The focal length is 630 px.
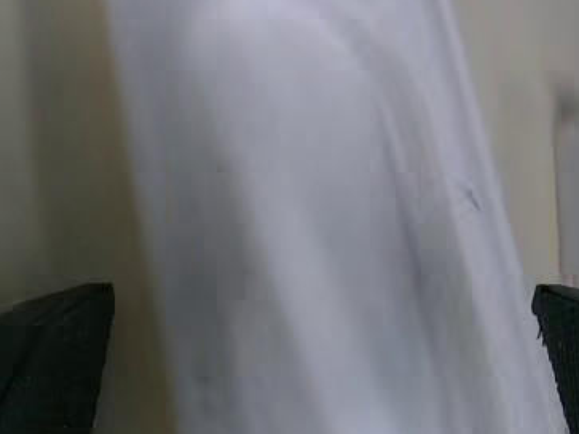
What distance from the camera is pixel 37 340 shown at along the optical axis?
0.07m

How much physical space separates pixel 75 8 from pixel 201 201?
42 mm

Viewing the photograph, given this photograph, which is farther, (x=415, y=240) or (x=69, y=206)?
(x=415, y=240)

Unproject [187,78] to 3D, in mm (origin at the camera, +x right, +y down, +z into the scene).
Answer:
(-20, -26, 122)

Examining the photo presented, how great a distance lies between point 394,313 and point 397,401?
18mm

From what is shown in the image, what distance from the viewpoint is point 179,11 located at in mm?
125

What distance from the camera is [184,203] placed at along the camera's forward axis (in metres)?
0.11

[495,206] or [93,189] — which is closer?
[93,189]

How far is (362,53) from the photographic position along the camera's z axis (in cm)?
15.1

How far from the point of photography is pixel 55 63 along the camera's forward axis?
109 mm

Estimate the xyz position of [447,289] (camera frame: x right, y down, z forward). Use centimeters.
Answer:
(3.5, 1.7, 14.1)

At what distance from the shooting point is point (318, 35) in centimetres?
14.5

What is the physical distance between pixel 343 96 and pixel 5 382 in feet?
0.33

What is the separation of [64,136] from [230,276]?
0.04 metres

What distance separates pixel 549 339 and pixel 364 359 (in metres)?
0.04

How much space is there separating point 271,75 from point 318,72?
0.01 m

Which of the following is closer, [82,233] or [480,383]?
[82,233]

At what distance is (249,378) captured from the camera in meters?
0.11

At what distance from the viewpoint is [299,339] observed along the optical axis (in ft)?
0.39

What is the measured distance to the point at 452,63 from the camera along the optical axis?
0.16m

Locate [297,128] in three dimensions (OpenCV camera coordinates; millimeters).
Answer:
(2, -18, 134)
